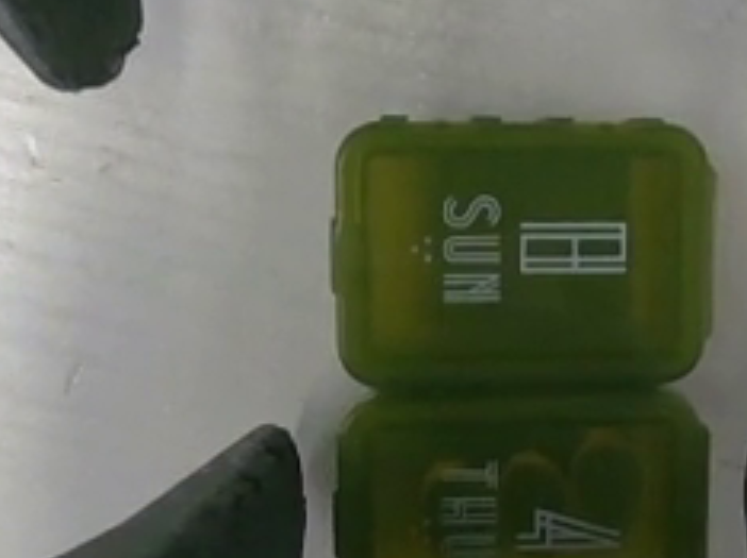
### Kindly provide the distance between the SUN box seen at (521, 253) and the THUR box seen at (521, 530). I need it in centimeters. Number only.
3.1

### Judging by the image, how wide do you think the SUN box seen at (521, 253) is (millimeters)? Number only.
28

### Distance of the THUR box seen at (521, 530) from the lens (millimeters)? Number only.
137

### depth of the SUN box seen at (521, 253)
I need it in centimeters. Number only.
13.4

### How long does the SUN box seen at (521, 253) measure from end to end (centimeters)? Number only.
4.1

